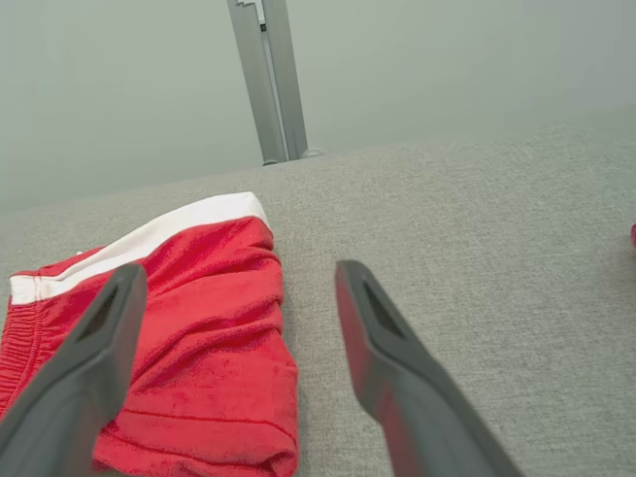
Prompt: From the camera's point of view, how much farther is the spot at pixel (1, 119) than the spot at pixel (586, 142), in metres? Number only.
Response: 0.284

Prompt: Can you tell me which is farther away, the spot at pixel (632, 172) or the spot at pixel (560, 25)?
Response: spot at pixel (560, 25)

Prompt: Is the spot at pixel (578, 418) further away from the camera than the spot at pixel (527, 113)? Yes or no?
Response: No.

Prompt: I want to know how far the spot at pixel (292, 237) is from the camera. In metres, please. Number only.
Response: 0.336

